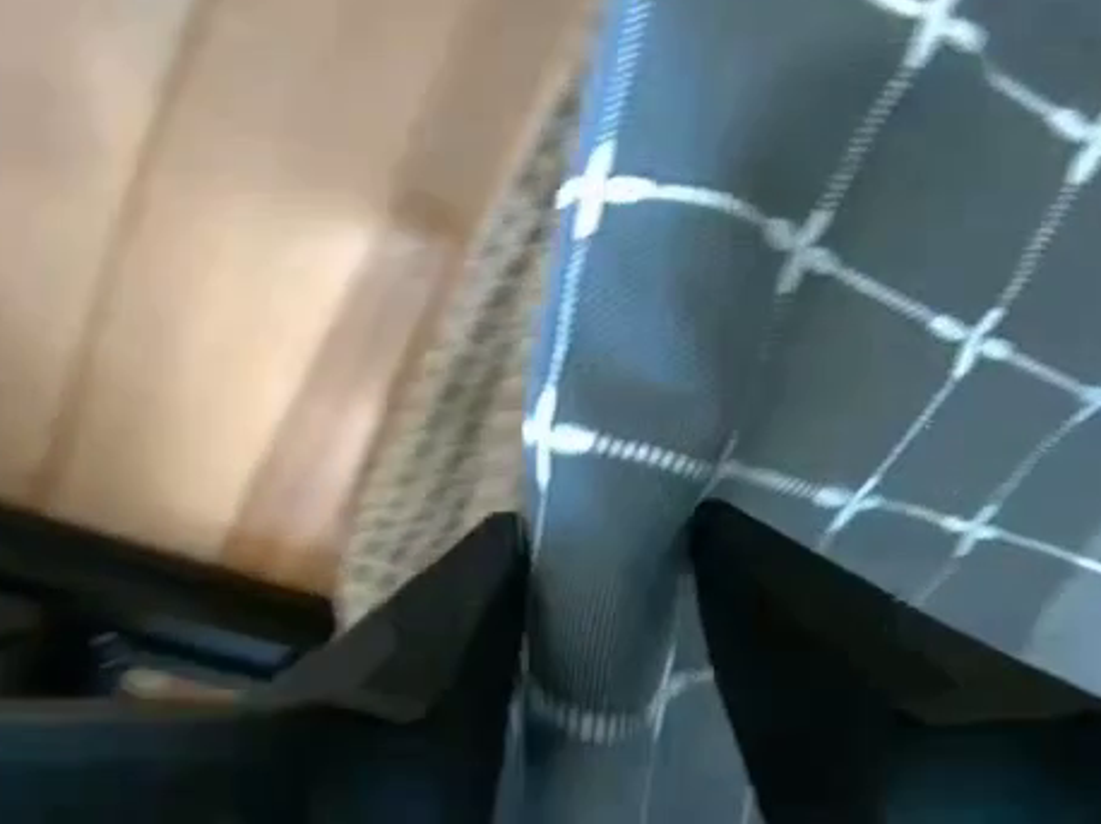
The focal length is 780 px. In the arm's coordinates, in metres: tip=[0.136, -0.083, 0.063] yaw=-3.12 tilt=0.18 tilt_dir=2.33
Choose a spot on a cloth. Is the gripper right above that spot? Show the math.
Cloth: pixel (929, 318)
Spot straight below the gripper: (619, 534)
Error right in the image ≈ 0.075 m
Error up in the image ≈ 0.007 m
Image right, in the arm's axes = (cos(yaw), sin(yaw)) = (cos(-3.12), sin(-3.12)) = (-1.000, -0.022)
Image up, in the arm's axes = (-sin(yaw), cos(yaw)) = (0.022, -1.000)
Move = error right · image right + error up · image up = 0.075 · (-1.000, -0.022) + 0.007 · (0.022, -1.000) = (-0.075, -0.009) m
Target = tip + move = (0.136, -0.083) + (-0.075, -0.009) = (0.061, -0.092) m
Length of the move = √((-0.075)² + (-0.009)²) = 0.076 m
Lined up (within 0.02 m)? 0.076 ≥ 0.02, so no
